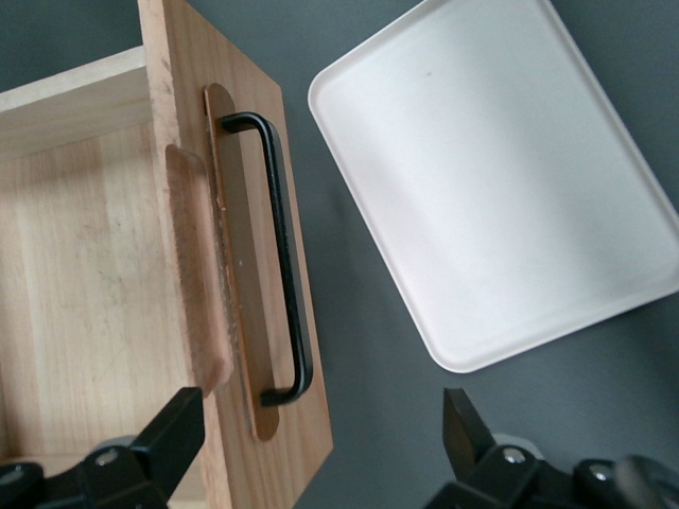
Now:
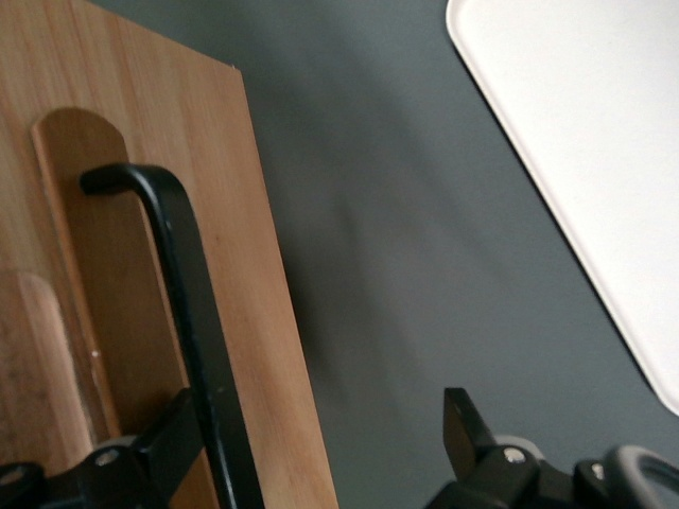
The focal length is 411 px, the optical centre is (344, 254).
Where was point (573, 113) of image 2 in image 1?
[381, 165]
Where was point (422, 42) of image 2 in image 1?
[293, 113]
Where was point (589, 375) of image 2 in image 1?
[393, 344]
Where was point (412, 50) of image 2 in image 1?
[287, 117]
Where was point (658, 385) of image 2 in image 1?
[432, 349]
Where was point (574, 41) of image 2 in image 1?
[381, 121]
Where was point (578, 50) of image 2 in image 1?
[383, 126]
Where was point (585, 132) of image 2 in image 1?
[388, 177]
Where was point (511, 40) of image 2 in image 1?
[346, 117]
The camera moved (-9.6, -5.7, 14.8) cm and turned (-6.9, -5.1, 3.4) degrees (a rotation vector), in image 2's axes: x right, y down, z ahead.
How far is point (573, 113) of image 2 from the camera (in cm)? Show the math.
In image 1: (381, 165)
Lens distortion: small
With the camera's turn undone = (381, 165) rotated by (6.9, 5.1, -3.4) degrees = (413, 107)
Disparity in x = 413 − 573 = -160 px
Pixels from centre = 413 − 344 = 69 px
Depth = (focal length × move right − pixels from centre × move ahead) / disparity = (411 × (-9.6) − 69 × 14.8) / (-160) = (-3945.6 − 1021.2) / (-160) = -4966.8 / (-160) = 31.0 cm
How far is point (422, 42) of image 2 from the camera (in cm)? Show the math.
In image 1: (293, 113)
Lens distortion: small
With the camera's turn undone = (293, 113) rotated by (6.9, 5.1, -3.4) degrees = (318, 59)
Disparity in x = 318 − 422 = -104 px
Pixels from centre = 318 − 344 = -26 px
Depth = (focal length × move right − pixels from centre × move ahead) / disparity = (411 × (-9.6) − (-26) × 14.8) / (-104) = (-3945.6 − (-384.8)) / (-104) = -3560.8 / (-104) = 34.2 cm
